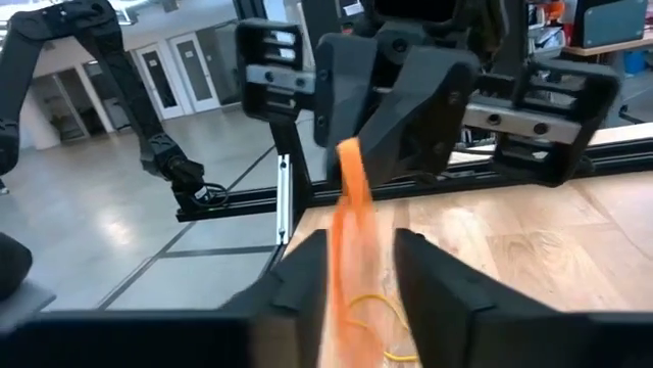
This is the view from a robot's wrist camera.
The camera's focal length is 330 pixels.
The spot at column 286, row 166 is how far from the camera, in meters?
0.563
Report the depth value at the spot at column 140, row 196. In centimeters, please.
361.7
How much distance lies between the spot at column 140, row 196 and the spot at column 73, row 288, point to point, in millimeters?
1591
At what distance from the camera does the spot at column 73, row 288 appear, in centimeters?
217.7
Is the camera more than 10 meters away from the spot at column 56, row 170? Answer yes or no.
No
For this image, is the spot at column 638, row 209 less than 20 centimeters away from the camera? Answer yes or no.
No
